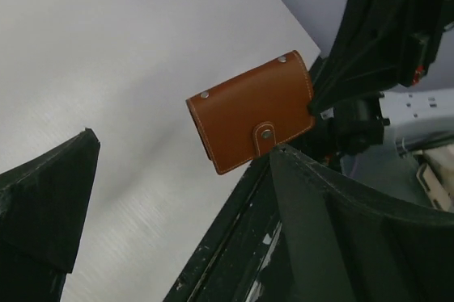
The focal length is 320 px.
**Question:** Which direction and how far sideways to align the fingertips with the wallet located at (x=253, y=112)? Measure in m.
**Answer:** 0.054 m to the right.

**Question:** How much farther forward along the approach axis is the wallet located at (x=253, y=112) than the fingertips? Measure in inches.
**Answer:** Close to 3.5 in.

